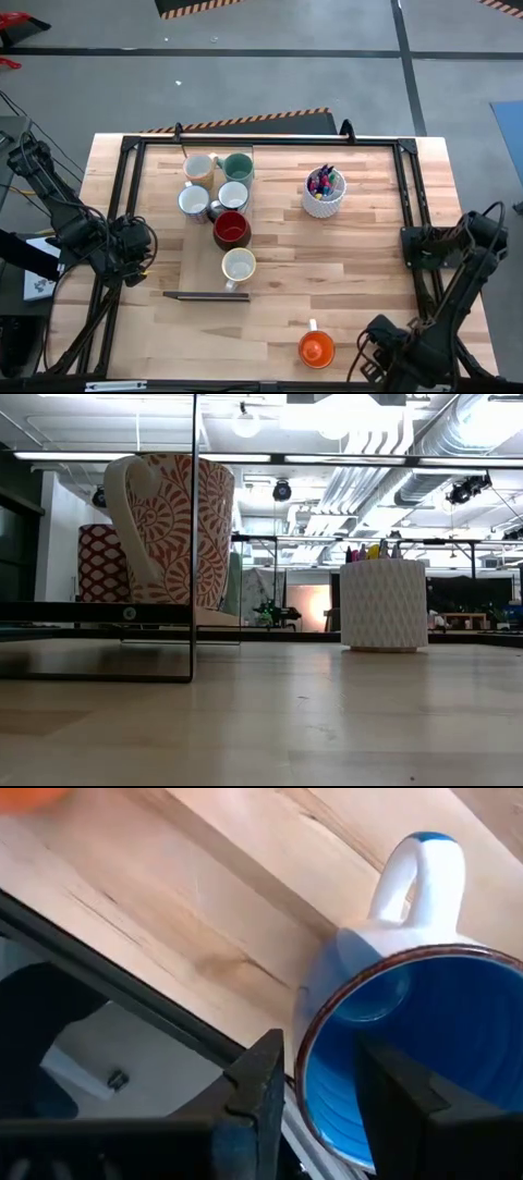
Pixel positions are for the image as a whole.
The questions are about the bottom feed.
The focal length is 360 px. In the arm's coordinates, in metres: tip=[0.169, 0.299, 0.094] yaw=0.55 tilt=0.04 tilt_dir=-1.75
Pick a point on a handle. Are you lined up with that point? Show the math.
Handle: at (419, 869)
Spot straight below the gripper: (310, 950)
Gap right in the picture ≈ 0.033 m
Gap up in the picture ≈ 0.050 m
Picture right, in the arm's axes = (cos(yaw), sin(yaw)) = (cos(0.55), sin(0.55)) = (0.853, 0.523)
Picture up, in the arm's axes = (-sin(yaw), cos(yaw)) = (-0.523, 0.853)
Move = gap right * picture right + gap up * picture up = 0.033 * (0.853, 0.523) + 0.050 * (-0.523, 0.853) = (0.002, 0.060) m
Target = tip + move = (0.169, 0.299) + (0.002, 0.060) = (0.171, 0.359) m
Distance to move = sqrt(0.002^2 + 0.060^2) = 0.060 m
Lined up (within 0.02 m)? 0.060 >= 0.02, so no
